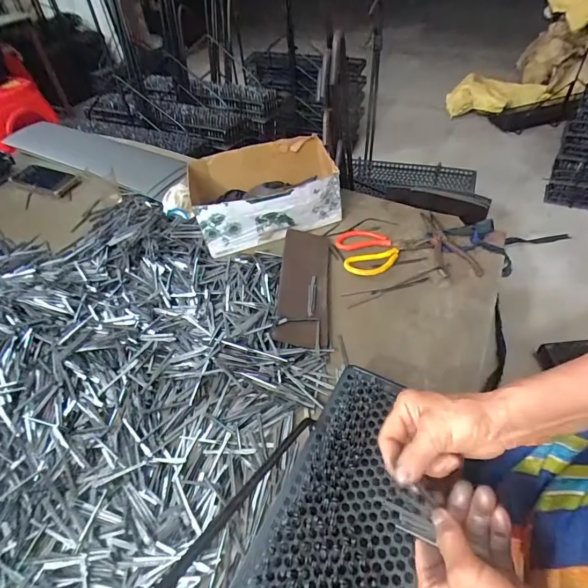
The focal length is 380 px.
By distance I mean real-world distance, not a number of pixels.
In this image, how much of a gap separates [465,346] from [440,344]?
35 mm

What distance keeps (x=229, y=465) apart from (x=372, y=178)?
2.797 ft

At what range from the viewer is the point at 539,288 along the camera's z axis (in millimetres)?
1240

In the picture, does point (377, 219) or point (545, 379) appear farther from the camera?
point (377, 219)

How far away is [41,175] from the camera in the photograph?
978 millimetres

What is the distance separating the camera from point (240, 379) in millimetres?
544

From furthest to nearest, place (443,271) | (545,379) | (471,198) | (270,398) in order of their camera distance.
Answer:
(471,198) → (443,271) → (270,398) → (545,379)

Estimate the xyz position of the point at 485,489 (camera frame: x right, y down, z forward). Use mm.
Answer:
(157, 160, 311)

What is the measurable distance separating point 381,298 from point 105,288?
1.668 feet

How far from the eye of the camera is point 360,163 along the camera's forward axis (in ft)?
3.399

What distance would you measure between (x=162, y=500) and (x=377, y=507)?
246 mm

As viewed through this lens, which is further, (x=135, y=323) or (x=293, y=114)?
(x=293, y=114)

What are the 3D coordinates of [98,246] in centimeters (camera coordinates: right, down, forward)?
(-40.4, -9.8, 78.5)

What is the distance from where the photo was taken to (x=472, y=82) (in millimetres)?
1746

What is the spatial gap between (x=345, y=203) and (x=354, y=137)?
62.74 inches

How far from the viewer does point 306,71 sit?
2.112 m

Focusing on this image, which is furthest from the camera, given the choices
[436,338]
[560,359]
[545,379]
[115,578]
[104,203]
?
[560,359]

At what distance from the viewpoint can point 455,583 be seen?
0.261m

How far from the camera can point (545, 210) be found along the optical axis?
147.6 cm

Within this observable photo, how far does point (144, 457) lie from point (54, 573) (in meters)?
0.135

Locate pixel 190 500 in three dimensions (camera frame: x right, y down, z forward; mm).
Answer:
(-118, 235, 432)

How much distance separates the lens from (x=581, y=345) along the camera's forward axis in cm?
103.6

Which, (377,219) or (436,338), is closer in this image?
(436,338)
